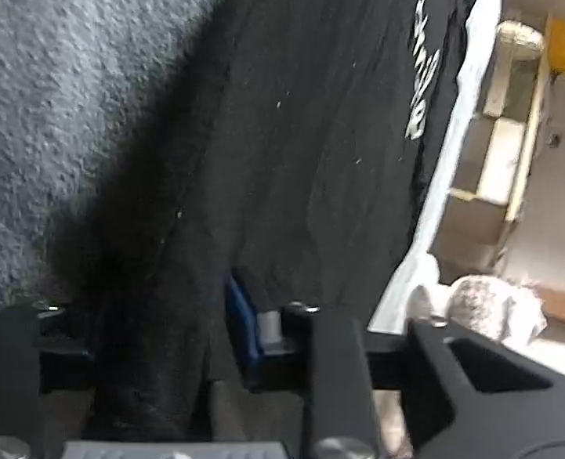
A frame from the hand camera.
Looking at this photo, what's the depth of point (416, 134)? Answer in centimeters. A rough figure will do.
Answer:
48 cm
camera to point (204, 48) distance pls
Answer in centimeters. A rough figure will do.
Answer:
16 cm
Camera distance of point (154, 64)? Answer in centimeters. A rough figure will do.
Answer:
14 cm
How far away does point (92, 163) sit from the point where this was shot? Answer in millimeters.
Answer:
139 mm
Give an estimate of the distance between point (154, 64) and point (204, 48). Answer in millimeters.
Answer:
21 mm
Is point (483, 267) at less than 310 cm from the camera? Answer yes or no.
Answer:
Yes
